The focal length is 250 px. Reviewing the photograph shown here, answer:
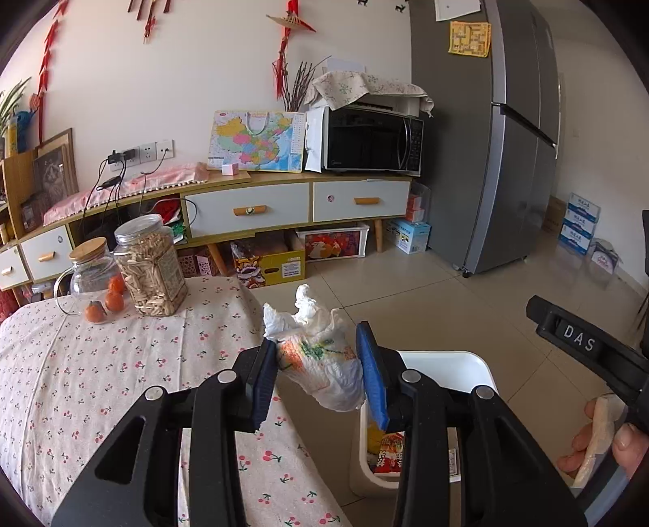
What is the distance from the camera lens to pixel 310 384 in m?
0.09

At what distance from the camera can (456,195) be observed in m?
1.00

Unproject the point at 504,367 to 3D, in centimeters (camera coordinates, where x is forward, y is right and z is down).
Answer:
(59.3, 59.5, 32.1)

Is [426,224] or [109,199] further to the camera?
[426,224]

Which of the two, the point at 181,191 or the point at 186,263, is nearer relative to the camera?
the point at 181,191

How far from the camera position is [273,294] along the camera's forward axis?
924 millimetres

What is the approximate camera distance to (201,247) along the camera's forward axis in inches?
38.76

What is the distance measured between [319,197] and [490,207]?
2.355ft

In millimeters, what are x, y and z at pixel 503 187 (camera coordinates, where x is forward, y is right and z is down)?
(801, 772, -338)

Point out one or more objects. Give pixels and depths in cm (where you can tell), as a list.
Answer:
- sideboard [284, 203]: 91.4 cm
- white trash bin [446, 365]: 36.7 cm
- crumpled white tissue wad [319, 356]: 9.1 cm
- cherry-print cloth [102, 385]
- microwave [368, 140]: 85.4 cm
- grey fridge [487, 142]: 75.6 cm

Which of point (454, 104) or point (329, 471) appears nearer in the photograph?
point (329, 471)

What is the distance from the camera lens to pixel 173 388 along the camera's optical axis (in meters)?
0.24

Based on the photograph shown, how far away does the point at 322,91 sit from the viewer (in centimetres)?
69.0

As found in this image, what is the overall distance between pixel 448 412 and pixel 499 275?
134.9cm

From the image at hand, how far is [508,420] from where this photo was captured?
4.6cm

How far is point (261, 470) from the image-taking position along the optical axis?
0.17 meters

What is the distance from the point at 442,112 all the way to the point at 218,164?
1.06 meters

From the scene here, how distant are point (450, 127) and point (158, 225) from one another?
1.19 meters
